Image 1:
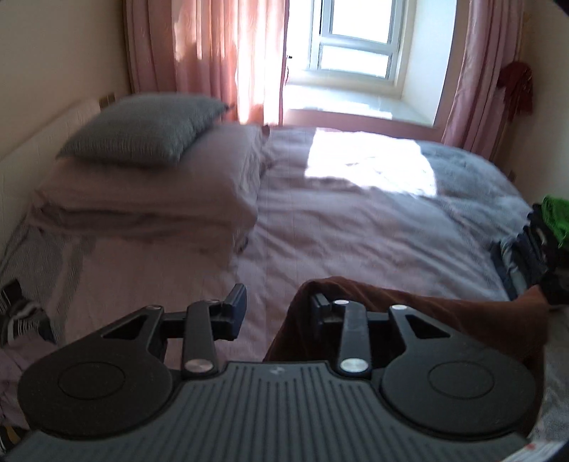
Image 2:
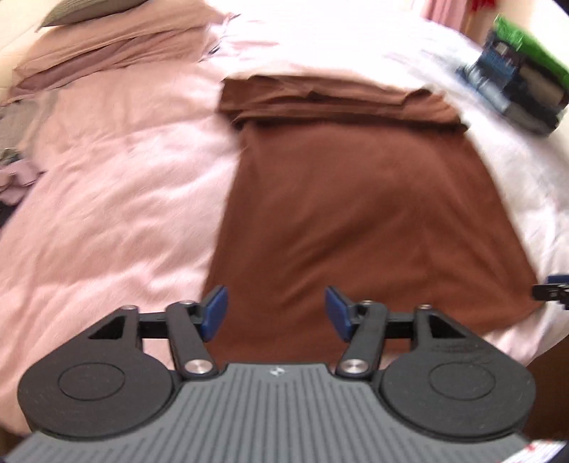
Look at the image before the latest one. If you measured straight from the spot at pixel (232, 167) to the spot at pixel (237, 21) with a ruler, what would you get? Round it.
approximately 101 cm
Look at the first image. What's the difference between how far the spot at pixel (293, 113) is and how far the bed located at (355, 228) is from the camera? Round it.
approximately 86 cm
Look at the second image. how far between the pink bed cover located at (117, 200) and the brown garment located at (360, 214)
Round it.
approximately 28 cm
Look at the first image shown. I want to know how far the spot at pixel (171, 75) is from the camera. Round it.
approximately 113 cm
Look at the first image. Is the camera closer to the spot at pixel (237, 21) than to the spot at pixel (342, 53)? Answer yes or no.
yes
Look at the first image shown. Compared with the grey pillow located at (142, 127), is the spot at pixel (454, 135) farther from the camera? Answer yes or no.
yes
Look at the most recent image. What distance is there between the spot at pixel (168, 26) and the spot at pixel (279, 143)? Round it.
approximately 46 cm
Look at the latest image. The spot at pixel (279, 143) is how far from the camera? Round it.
approximately 35 cm
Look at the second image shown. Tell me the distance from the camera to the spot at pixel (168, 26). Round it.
approximately 44 cm
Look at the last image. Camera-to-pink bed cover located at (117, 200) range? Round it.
approximately 27 cm
